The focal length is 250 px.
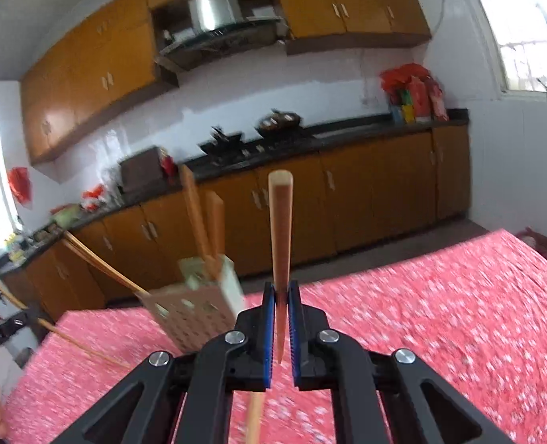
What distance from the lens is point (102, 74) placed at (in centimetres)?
121.8

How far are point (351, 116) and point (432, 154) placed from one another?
0.724 meters

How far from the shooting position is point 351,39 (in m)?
1.336

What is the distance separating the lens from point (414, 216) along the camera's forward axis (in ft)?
4.859

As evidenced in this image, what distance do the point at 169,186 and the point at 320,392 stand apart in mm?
1421

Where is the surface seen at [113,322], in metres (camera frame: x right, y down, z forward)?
(-0.374, 0.230, 0.446)

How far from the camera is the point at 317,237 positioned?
59.55 inches

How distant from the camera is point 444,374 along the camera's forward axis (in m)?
0.195

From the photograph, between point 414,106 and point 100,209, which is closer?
point 414,106

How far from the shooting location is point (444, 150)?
1.299m

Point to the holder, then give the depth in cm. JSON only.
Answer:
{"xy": [198, 307], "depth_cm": 28.0}

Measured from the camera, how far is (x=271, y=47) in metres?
1.565

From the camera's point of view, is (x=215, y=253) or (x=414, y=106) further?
(x=414, y=106)

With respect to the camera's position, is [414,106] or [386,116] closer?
[414,106]

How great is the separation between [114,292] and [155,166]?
42.62 inches

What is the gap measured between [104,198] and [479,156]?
9.910 ft

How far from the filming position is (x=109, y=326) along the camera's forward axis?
43.4cm

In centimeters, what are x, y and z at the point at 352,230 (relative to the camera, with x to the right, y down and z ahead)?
(50.0, 5.4, 150.6)
